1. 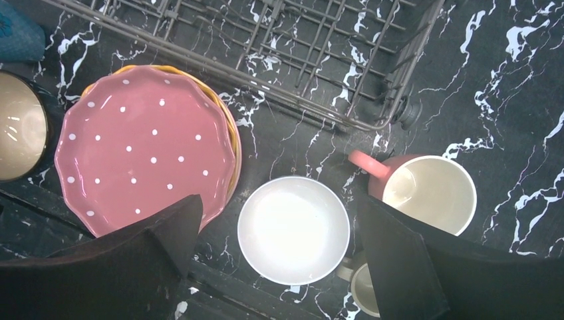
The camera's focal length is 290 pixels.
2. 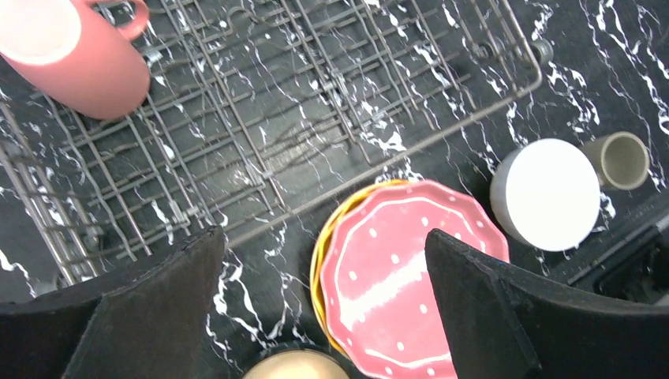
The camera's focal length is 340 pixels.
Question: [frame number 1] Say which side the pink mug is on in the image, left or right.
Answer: Right.

